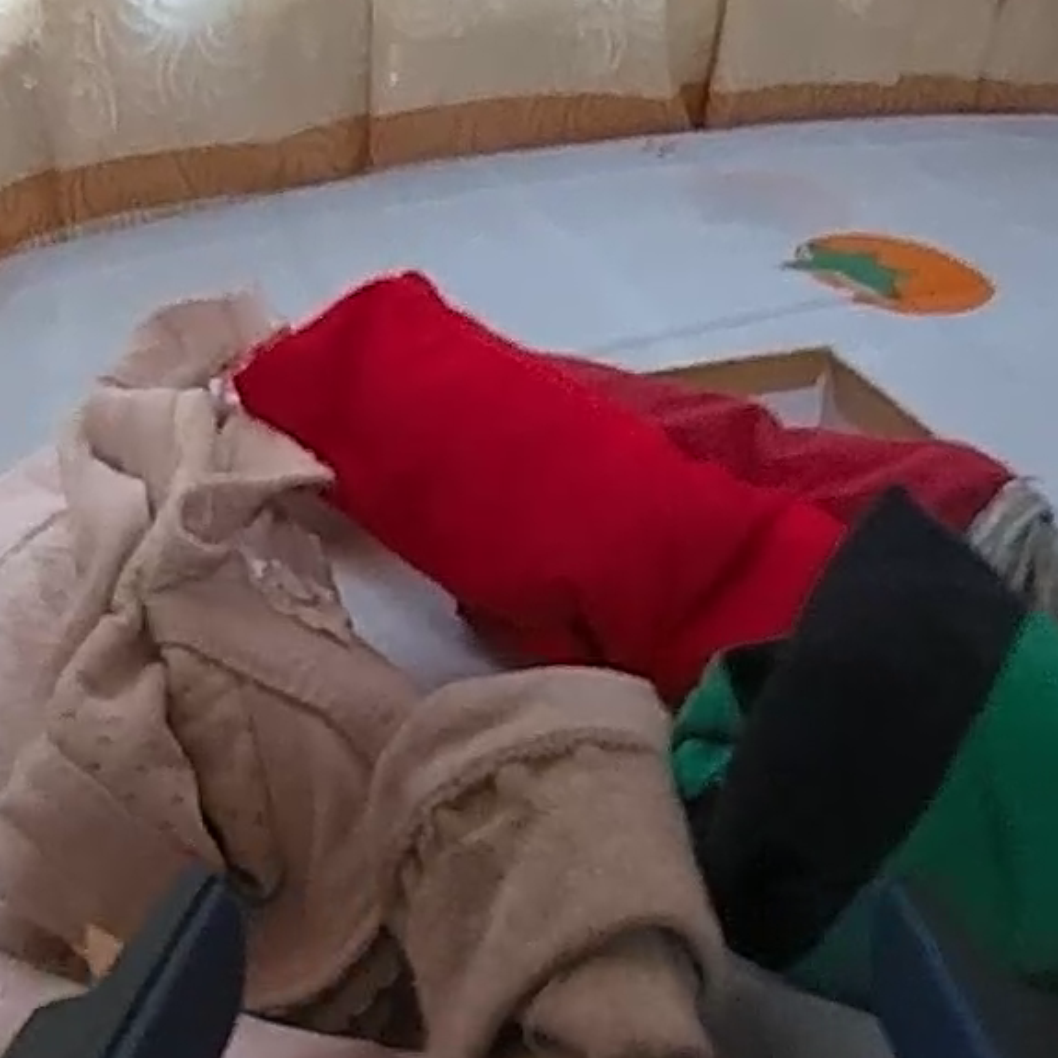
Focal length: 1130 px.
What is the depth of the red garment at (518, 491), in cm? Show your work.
Actual size ~ 4.9 cm
Endpoints: (455, 599), (581, 385)
Apparent size = sqrt((581 - 455)**2 + (599 - 385)**2) = 248 px
Depth = focal length * actual size / apparent size = 1130 * 4.9 / 248 = 22.3 cm
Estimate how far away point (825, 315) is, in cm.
39.5
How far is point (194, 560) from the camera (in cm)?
18.0
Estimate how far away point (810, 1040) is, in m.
0.180
